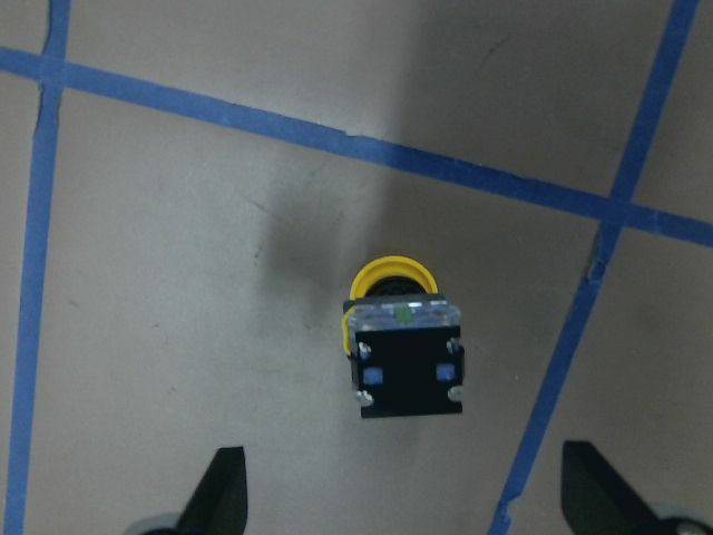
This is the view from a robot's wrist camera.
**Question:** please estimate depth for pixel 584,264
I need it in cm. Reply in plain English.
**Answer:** The depth is 22.8 cm.

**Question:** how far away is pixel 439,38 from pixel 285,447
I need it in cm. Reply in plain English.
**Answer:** That's roughly 19.6 cm.

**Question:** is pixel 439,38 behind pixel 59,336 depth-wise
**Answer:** nope

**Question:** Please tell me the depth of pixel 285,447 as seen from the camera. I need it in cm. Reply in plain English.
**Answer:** About 25.1 cm from the camera.

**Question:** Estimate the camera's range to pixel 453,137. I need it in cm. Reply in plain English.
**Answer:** 21.3 cm from the camera.

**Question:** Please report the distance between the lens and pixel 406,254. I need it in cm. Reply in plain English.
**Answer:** About 22.6 cm.

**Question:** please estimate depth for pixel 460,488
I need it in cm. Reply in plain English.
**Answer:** Roughly 25.8 cm.

